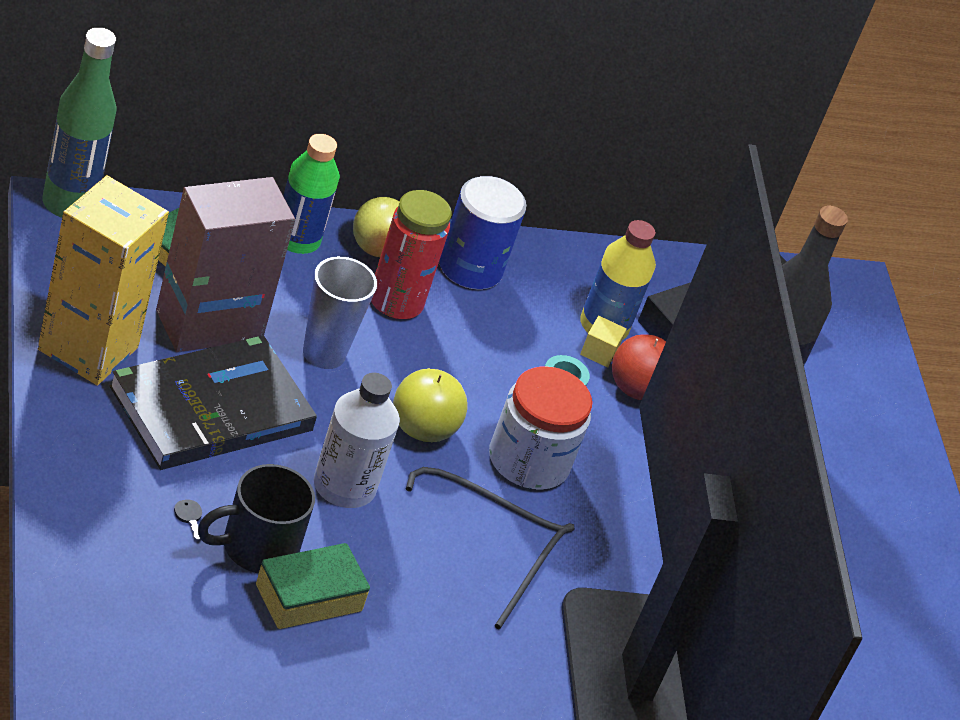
Query: Judging from the image, how far is the jar at 411,254 from the can at 482,232? Round it.
Result: 0.1 m.
Query: Pixel 850,145 from the bottle at 622,278, distance?
A. 1.0 m
B. 0.5 m
C. 2.0 m
Result: C.
Query: How much larger is the depth of the bottle at 622,278 than that of pixel 783,630? Round it.
Result: 0.6 m.
Query: Give me the depth of pixel 207,278.
A. 4.0 m
B. 2.7 m
Result: B.
Query: Give me the range from the camera to the jar at 411,254.
A. 2.9 m
B. 0.8 m
C. 1.5 m
Result: A.
Query: Next, the distance between pixel 207,278 and pixel 783,630.
A. 1.6 m
B. 3.4 m
C. 0.8 m
D. 0.4 m
Result: C.
Query: Estimate the camera's range to the can at 482,232.
A. 2.1 m
B. 4.1 m
C. 2.9 m
Result: C.
Query: I'd like the distance from the camera to pixel 201,490.
A. 5.2 m
B. 2.7 m
Result: B.
